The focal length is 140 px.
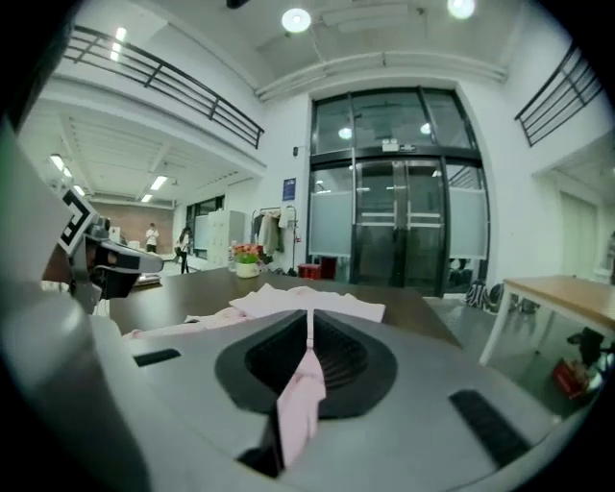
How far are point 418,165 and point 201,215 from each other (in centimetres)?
663.9

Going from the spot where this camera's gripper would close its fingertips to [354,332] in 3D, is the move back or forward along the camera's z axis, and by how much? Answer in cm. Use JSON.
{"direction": "back", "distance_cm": 3.7}

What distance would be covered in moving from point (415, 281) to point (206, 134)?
425.2 centimetres

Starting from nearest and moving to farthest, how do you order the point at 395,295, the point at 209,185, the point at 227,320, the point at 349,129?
the point at 227,320
the point at 395,295
the point at 349,129
the point at 209,185

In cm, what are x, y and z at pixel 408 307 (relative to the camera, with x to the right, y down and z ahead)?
(34.6, 23.4, 42.4)

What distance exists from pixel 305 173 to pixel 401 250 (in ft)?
7.493

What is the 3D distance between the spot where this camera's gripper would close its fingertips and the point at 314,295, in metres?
0.472

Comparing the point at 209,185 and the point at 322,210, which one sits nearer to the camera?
the point at 322,210

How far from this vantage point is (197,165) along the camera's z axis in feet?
8.837

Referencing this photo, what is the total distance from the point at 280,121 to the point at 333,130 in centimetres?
132.8

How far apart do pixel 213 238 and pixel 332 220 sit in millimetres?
2760

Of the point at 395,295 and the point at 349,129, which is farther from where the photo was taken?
the point at 349,129

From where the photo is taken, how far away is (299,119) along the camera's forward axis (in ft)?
8.799

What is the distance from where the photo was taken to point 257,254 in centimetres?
78.8

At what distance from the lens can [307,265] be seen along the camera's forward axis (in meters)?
2.408

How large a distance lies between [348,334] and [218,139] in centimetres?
301.1

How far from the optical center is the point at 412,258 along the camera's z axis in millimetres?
2152

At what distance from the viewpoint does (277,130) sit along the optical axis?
291.3cm

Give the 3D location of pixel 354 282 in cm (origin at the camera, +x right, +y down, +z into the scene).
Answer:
(80.6, 78.3, 253.1)

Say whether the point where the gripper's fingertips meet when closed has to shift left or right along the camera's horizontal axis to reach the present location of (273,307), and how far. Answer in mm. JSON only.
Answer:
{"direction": "left", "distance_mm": 107}

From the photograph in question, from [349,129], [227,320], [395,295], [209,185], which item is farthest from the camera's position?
[209,185]

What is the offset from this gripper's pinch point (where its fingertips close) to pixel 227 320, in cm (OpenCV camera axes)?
(-19.7, 14.5, 19.5)

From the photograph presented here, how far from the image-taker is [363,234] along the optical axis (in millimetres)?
2496

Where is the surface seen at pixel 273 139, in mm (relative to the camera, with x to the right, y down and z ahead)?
(-861, -2360, 2953)

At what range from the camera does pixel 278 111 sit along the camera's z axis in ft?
9.585

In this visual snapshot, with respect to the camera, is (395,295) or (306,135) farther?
(306,135)

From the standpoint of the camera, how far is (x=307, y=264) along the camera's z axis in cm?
244.0
